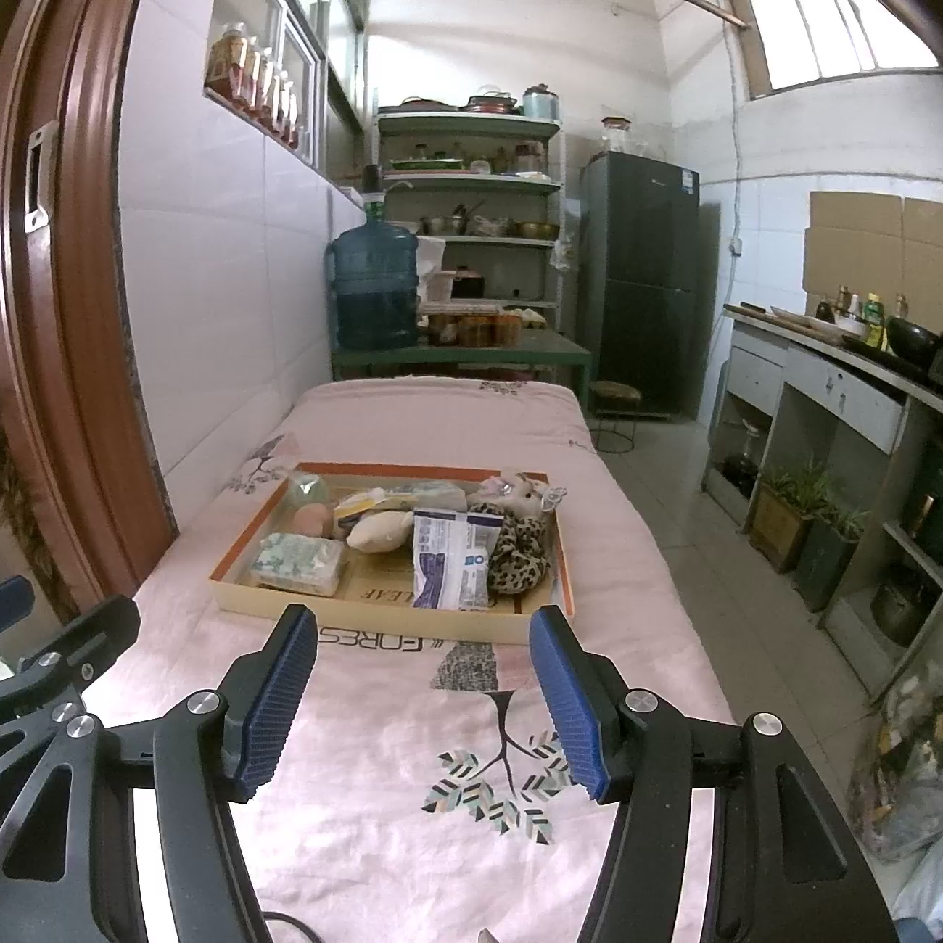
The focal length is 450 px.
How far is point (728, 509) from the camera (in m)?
1.416
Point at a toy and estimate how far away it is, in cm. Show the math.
Pixel: (384, 532)
Opposite edges: (350, 532), (410, 532)
Apparent span = 410 - 350 = 60 px
Physical span ≈ 5.3 cm
Distance from the camera = focal length * physical span / apparent span = 450 * 5.3 / 60 = 39.8 cm
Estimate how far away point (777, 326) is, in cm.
99.3
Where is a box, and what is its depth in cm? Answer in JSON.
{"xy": [376, 590], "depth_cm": 38.1}
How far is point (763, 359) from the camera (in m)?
1.126
